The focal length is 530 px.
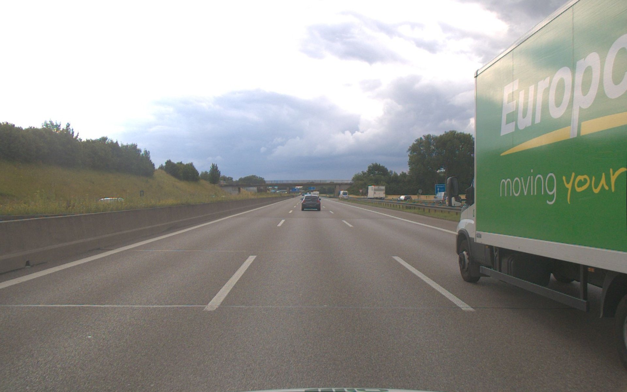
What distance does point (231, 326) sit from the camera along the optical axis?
605cm

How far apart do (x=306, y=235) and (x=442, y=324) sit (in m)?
13.0

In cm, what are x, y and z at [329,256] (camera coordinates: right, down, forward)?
(25, 148, 1276)

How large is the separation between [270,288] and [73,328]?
125 inches

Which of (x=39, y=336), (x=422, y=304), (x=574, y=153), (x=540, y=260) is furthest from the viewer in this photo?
(x=422, y=304)

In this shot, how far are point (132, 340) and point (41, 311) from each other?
2.15 m

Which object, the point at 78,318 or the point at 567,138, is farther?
the point at 78,318

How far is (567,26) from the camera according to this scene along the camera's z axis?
540cm

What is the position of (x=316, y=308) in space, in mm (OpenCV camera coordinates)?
(-25, 1473, 7060)

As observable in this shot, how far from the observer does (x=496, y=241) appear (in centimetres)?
800

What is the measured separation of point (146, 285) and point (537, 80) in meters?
6.57

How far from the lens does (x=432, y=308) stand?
7.01 m

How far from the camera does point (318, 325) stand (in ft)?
19.9

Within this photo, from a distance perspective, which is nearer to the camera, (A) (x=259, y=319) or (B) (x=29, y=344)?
(B) (x=29, y=344)

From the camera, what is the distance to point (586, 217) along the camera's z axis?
198 inches

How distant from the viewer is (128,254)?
1305 cm

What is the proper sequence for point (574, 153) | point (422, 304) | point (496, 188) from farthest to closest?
point (496, 188) > point (422, 304) > point (574, 153)

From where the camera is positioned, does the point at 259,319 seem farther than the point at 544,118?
Yes

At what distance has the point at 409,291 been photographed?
8.38 meters

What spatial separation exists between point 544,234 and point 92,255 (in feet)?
34.9

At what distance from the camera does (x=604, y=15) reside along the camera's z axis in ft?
15.6

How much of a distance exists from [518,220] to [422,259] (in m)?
5.97

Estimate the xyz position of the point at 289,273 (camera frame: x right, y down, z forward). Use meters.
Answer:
(-0.57, 1.48, 10.15)
